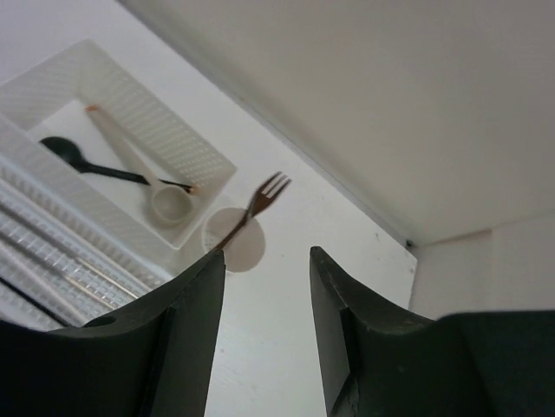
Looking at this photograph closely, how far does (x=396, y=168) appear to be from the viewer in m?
0.560

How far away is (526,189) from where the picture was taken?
49.1 cm

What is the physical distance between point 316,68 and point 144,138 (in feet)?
0.821

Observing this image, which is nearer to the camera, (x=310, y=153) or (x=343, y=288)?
(x=343, y=288)

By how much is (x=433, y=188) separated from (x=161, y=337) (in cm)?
57.0

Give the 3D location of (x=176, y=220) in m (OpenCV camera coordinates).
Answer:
(-0.120, 0.011, 0.401)

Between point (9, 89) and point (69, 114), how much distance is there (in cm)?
10.6

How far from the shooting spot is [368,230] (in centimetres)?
61.5

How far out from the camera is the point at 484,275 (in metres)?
0.539

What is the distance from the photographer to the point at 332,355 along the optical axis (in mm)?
77

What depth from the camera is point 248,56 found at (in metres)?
0.506

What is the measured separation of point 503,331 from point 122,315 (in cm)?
7.5

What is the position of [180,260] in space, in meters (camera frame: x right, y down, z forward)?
(-0.110, 0.055, 0.383)

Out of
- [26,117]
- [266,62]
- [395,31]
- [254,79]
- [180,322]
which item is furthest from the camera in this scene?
[254,79]

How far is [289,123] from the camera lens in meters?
0.578

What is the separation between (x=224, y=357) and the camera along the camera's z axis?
406 mm

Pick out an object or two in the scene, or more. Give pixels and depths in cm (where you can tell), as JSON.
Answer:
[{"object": "cream cup", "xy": [246, 247], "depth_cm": 40.1}, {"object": "deep white box", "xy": [186, 148], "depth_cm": 39.2}, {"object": "dark fork", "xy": [260, 195], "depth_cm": 37.7}, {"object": "tray", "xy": [35, 208], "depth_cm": 34.2}, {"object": "pale spoon", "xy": [131, 161], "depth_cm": 41.1}, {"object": "dark spoon", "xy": [65, 152]}]

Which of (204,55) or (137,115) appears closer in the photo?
(137,115)
